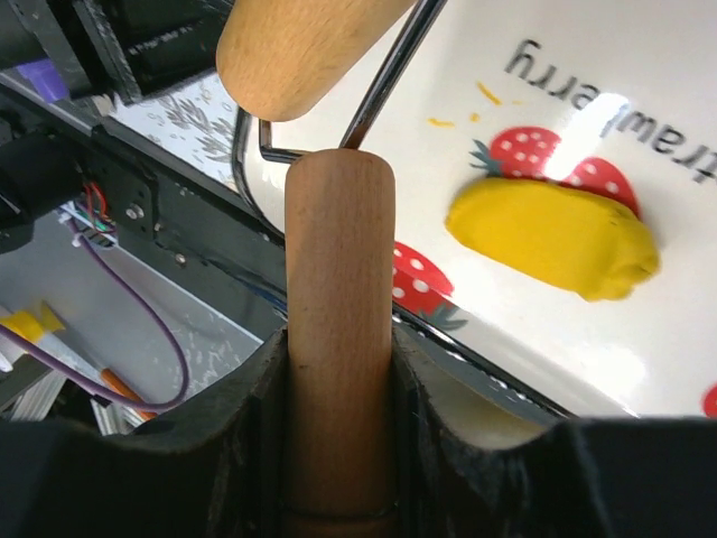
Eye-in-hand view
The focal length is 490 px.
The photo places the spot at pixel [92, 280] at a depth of 54.7 centimetres.
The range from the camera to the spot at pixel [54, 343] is 73.6 centimetres.
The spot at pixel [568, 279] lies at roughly 25.1 centimetres from the camera.
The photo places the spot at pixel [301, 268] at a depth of 11.9 centimetres.
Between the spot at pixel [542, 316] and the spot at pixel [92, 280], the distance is 49.0 centimetres.
